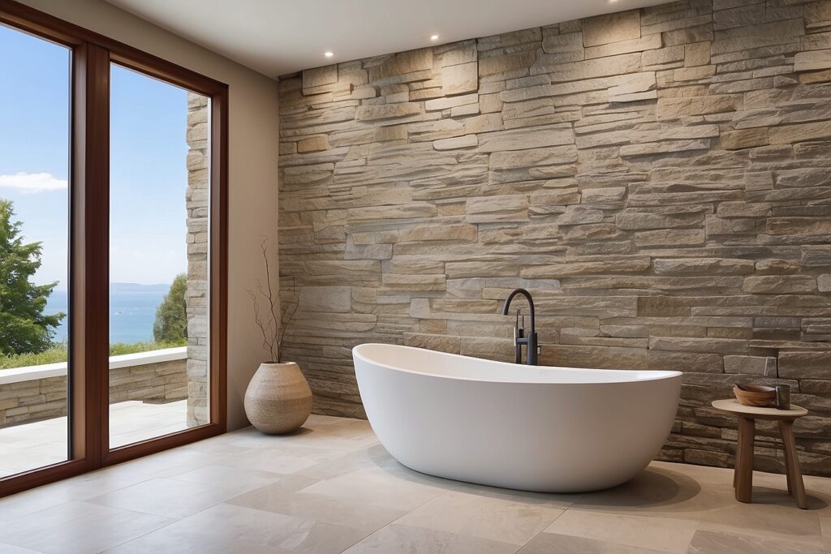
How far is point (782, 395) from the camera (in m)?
2.973
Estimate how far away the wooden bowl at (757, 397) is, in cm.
301.6
